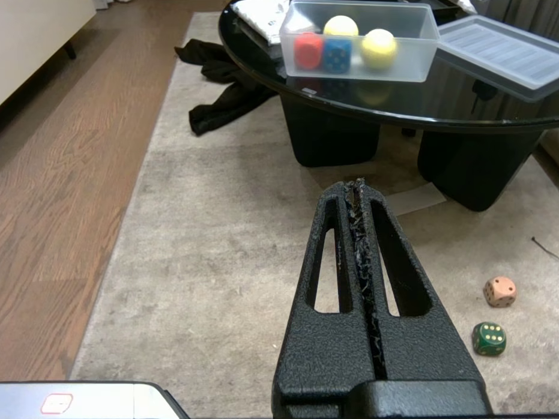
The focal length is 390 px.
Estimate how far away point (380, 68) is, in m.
0.642
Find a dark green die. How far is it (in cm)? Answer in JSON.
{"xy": [489, 338], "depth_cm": 71.6}
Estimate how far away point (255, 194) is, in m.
1.065
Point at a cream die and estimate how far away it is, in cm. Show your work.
Pixel: (499, 290)
Opposite edges: (495, 277), (505, 306)
Span in the image = sqrt((505 - 495)**2 + (306 - 277)**2) = 31 px
Physical span ~ 6.3 cm
Distance from the camera = focal length * physical span / span in the image = 390 * 6.3 / 31 = 79.3 cm
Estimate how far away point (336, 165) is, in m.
1.151
